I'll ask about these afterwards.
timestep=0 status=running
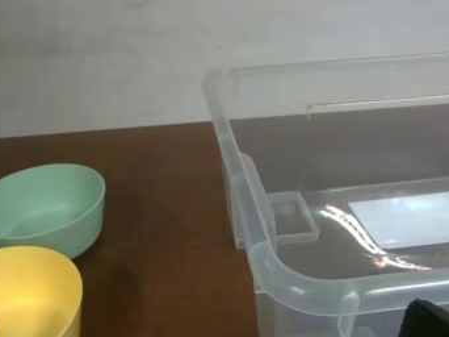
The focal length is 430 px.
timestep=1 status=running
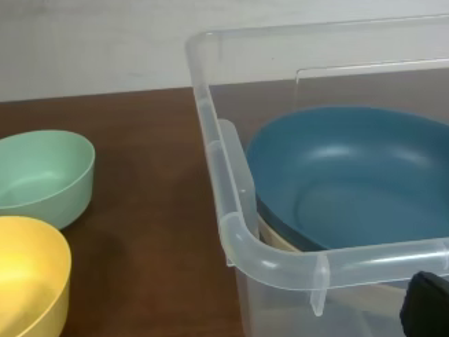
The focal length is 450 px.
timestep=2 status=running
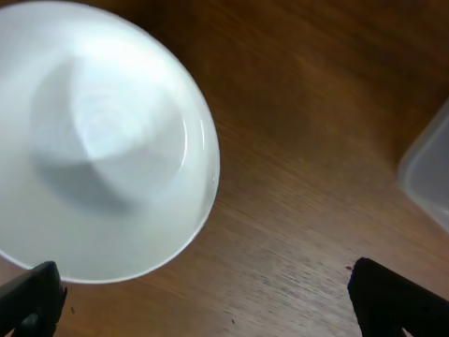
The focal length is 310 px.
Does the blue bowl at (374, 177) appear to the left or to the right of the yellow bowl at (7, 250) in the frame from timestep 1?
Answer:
Right
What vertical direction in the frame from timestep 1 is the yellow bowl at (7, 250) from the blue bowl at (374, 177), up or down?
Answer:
Down
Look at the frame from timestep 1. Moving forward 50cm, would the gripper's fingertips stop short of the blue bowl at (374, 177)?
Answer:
No
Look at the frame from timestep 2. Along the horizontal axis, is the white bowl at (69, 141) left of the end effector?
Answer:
Yes
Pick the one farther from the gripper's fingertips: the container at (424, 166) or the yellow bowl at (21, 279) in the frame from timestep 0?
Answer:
The container
